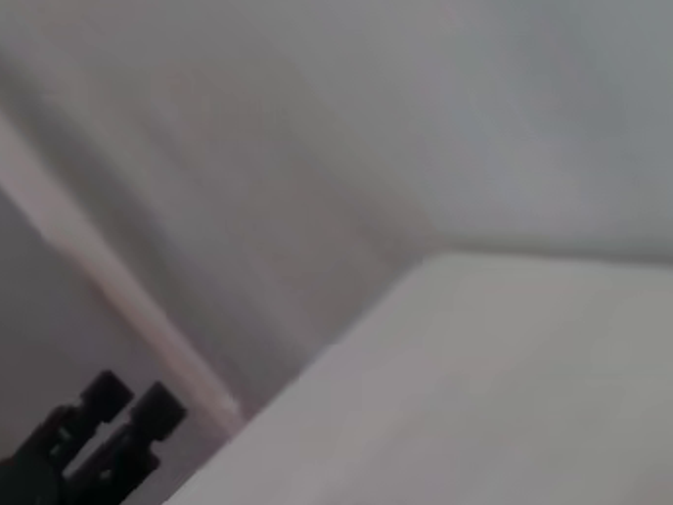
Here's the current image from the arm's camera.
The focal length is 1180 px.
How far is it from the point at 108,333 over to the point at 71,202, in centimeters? ~22.4 cm.
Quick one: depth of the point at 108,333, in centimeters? ~159.2 cm.
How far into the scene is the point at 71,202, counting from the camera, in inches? ~57.1 in.
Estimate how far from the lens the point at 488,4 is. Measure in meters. ~0.617 m.
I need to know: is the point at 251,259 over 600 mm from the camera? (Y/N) Y.
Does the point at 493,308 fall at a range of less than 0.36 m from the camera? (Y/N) N.
